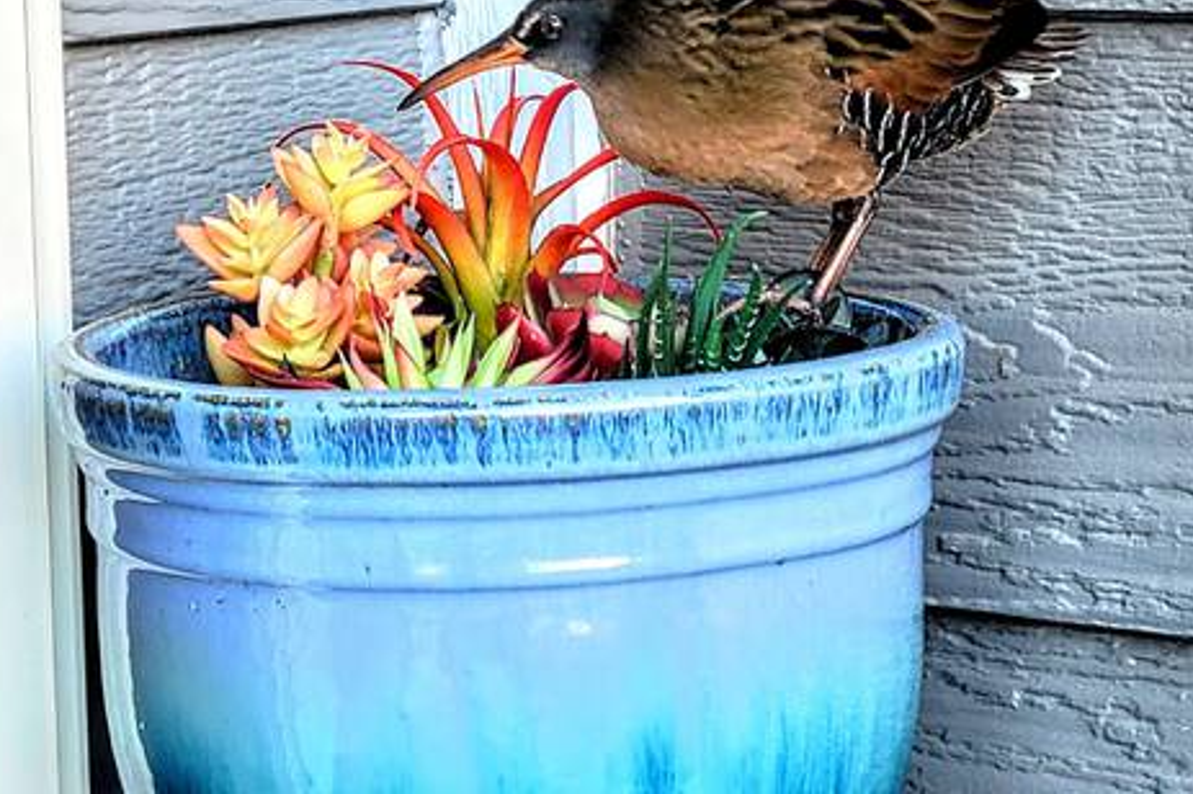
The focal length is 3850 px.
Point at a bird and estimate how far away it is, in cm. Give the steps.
Location: (789, 52)
Edge pixels: (408, 94), (1073, 52)
Span in pixels = √((1073 − 408)² + (94 − 52)²) = 666 px
Actual span ≈ 21.5 cm
Depth = focal length × actual span / span in pixels = 3850 × 21.5 / 666 = 124.3 cm
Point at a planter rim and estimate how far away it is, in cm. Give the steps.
Location: (496, 413)
Edge pixels: (63, 413), (952, 406)
Span in pixels = √((952 − 63)² + (413 − 406)²) = 889 px
Actual span ≈ 25.3 cm
Depth = focal length × actual span / span in pixels = 3850 × 25.3 / 889 = 109.6 cm
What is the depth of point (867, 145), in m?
1.236
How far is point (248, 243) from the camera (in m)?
1.183
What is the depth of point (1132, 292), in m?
1.238
